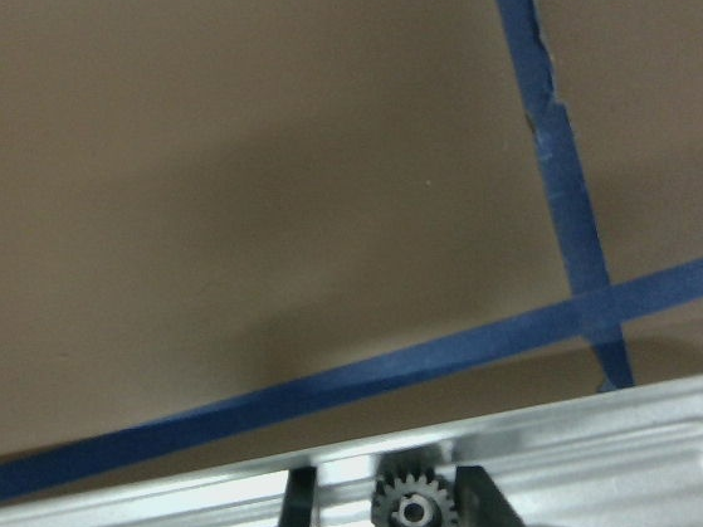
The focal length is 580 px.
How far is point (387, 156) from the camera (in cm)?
14.6
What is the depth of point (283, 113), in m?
0.146
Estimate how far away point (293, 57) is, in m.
0.144
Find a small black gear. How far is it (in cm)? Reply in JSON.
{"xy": [414, 517], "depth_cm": 14.7}
